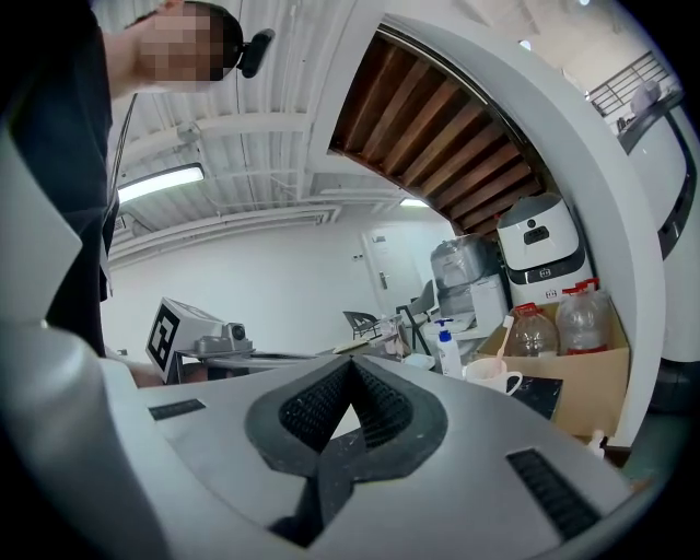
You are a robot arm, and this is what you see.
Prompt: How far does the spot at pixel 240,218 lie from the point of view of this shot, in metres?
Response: 2.059 metres

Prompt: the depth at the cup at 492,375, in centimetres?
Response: 21.7 centimetres

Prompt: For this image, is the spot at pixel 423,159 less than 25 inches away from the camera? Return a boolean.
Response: False

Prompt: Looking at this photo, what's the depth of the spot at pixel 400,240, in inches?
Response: 137.6 inches

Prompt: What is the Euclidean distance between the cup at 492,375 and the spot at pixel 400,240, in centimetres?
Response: 351.6 centimetres

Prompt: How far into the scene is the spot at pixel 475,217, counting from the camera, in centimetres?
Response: 190.4 centimetres

